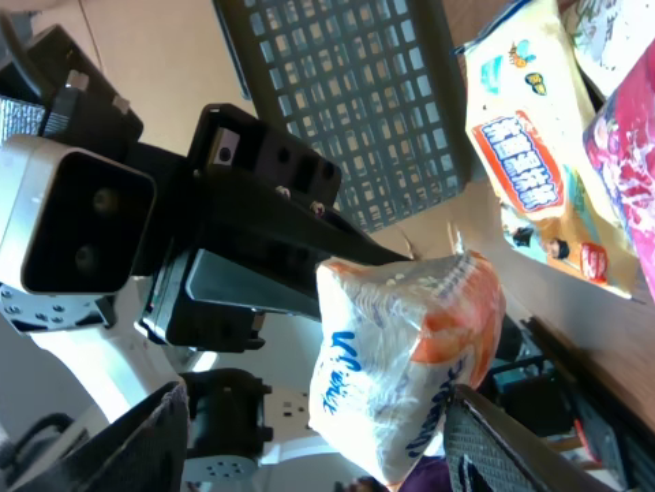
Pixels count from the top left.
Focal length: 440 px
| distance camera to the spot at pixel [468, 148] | 23.9 inches |
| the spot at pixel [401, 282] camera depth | 4.3 inches |
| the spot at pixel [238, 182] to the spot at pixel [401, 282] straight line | 3.2 inches |
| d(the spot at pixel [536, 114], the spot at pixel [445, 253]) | 26.6 inches |
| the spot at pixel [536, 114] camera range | 11.7 inches |
